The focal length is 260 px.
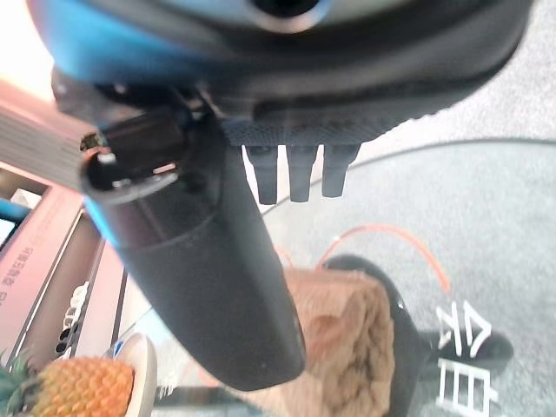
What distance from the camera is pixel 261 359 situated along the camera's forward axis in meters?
0.082

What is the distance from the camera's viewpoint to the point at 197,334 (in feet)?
0.233

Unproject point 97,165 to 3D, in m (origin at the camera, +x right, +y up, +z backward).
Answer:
(-0.035, 0.010, -0.051)

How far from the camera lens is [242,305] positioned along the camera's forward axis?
69mm

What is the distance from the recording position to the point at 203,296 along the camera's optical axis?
64 millimetres

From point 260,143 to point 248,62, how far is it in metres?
0.023

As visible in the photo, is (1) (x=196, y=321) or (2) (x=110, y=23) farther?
(1) (x=196, y=321)

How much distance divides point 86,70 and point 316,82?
0.127 ft

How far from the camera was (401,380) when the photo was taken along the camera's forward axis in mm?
130

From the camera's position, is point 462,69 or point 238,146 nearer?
point 462,69

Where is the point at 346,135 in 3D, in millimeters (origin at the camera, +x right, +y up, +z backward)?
(16, 20, -61)

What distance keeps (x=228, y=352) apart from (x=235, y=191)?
49 mm

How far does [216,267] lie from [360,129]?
0.148 ft

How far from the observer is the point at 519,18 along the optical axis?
1.60 inches

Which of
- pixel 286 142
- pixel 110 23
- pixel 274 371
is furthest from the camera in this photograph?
pixel 274 371

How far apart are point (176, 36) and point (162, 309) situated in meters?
0.058

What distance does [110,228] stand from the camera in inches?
2.06

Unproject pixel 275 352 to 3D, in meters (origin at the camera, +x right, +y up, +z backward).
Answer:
(-0.001, -0.042, -0.083)

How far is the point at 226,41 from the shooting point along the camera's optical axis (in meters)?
0.041

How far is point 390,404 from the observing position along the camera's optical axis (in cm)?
16.1

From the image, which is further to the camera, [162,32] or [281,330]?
[281,330]

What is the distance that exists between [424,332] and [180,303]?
0.169 m

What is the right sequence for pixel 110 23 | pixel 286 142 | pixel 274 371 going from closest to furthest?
1. pixel 110 23
2. pixel 286 142
3. pixel 274 371
